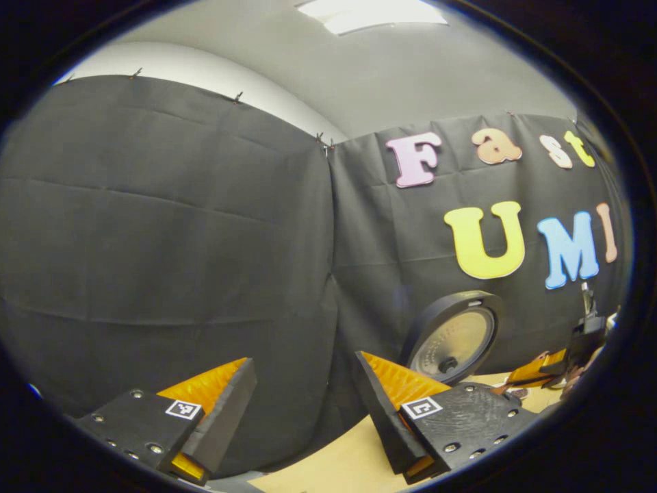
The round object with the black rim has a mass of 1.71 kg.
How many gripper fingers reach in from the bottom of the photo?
Two fingers.
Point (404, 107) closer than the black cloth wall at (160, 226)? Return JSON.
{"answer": false}
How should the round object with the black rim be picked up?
Grip it firmly by its thick black rim and keep it steady so it doesn't roll or tip.
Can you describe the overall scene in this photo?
A fisheye view shows a corner draped in black cloth, with colourful letters fixed to the cloth on the right. Two gripper fingers with orange and black parts reach in from the bottom, above a light tan surface. A round object with a black rim stands behind the right finger, and a bright light panel is on the ceiling.
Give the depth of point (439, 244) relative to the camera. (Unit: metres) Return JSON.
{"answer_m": 0.872}
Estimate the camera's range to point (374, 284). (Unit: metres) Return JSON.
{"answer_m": 1.000}
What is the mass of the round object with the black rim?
The round object with the black rim has a mass of 1.71 kg.
